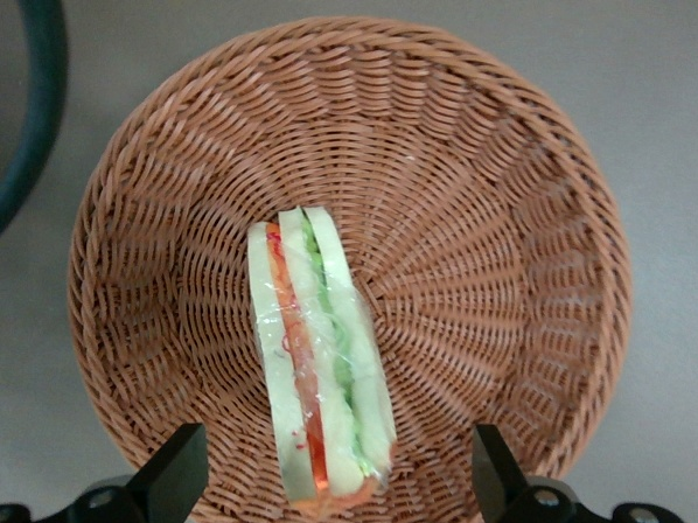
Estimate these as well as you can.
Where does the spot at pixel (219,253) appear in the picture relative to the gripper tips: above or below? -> Above.
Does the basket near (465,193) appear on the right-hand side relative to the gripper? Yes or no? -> Yes.
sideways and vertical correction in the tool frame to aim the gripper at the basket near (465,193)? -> 65 mm to the right, 89 mm up.
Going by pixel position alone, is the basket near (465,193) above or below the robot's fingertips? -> Above.
